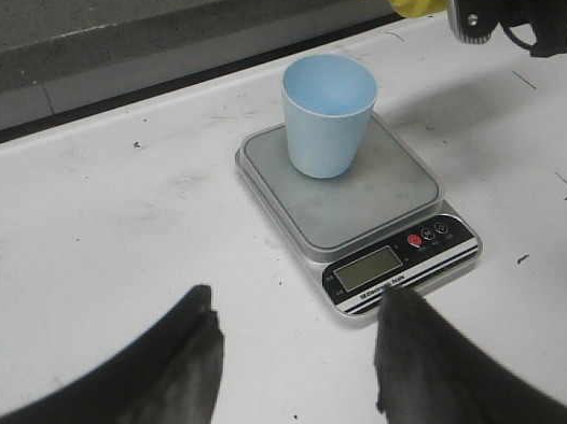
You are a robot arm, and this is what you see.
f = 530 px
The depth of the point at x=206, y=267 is 0.438m.
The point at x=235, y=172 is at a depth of 0.506m.
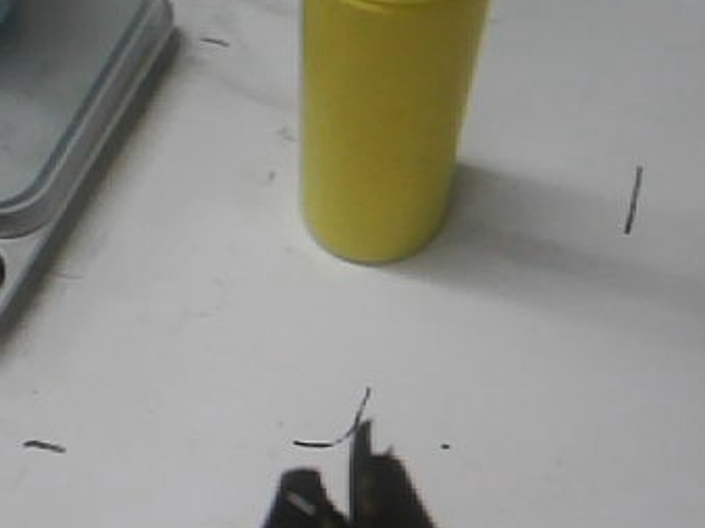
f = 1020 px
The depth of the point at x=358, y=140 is 0.359m.
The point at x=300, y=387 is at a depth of 0.395m.
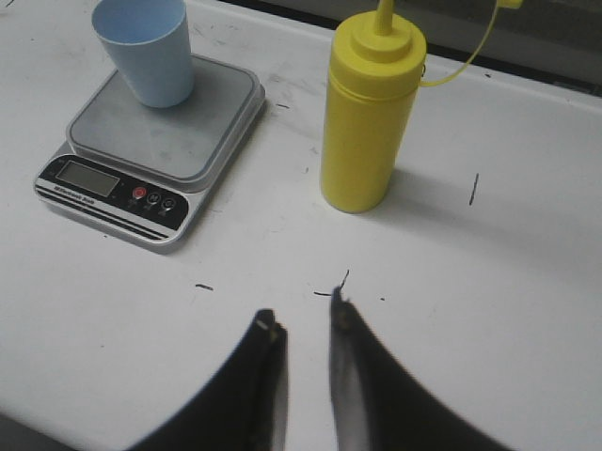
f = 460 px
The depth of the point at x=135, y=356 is 0.357m.
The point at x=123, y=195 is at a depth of 0.405m.
